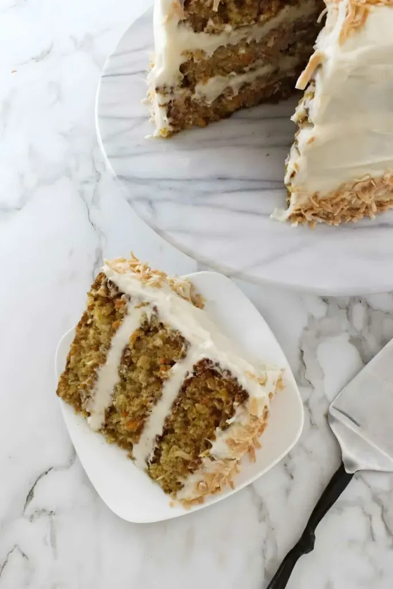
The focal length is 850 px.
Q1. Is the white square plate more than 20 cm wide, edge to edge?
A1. No.

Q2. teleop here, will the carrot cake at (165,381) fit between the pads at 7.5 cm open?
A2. No.

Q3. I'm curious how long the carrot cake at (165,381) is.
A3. Around 14.5 cm.

